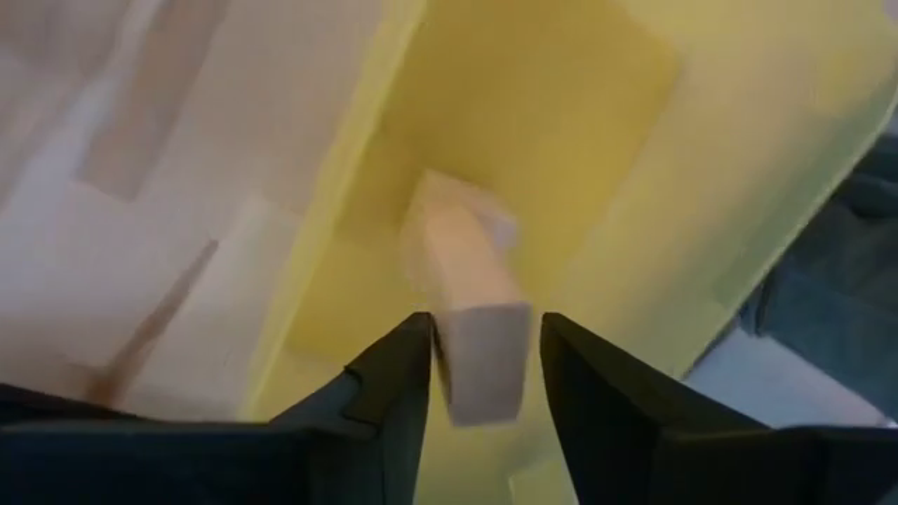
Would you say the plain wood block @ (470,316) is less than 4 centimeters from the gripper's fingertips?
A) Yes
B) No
A) Yes
